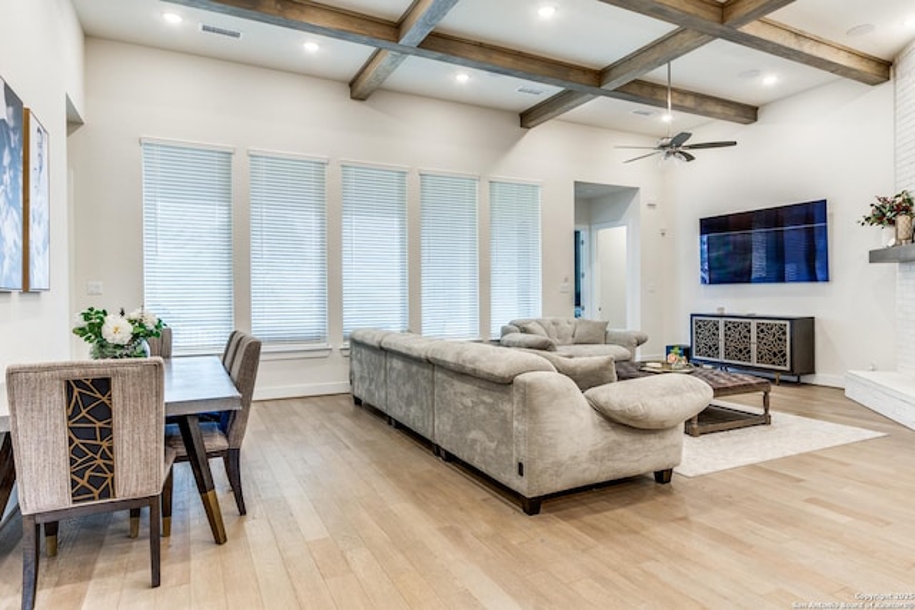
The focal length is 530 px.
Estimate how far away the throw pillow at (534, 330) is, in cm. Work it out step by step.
Edge pixels: (516, 325), (545, 331)
Actual span ≈ 38.6 cm
Span in pixels = √((545 - 516)² + (331 - 325)²) = 30 px
Depth = focal length × actual span / span in pixels = 530 × 38.6 / 30 = 681.9 cm
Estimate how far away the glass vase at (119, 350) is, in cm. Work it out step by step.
Edge pixels: (89, 351), (149, 349)
Actual span ≈ 31.7 cm
Span in pixels = √((149 - 89)² + (351 - 349)²) = 60 px
Depth = focal length × actual span / span in pixels = 530 × 31.7 / 60 = 280.0 cm
